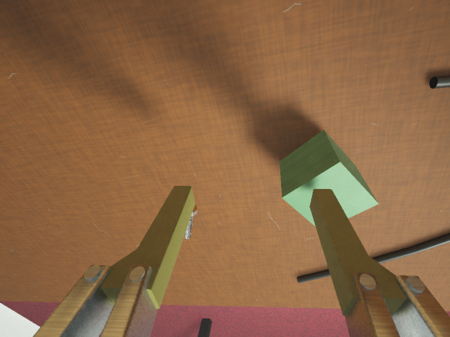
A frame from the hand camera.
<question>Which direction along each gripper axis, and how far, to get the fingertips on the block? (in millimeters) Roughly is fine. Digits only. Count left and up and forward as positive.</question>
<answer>[-39, 10, 9]</answer>
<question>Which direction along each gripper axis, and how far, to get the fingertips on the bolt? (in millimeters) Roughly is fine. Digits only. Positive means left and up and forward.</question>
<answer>[60, -85, 49]</answer>
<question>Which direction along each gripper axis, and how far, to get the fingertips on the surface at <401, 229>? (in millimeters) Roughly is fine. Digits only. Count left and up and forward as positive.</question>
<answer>[-135, -76, 43]</answer>
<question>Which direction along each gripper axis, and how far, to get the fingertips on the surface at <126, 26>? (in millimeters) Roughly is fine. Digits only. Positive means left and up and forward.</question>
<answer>[75, 80, 56]</answer>
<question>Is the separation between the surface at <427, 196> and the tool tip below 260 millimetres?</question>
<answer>Yep</answer>
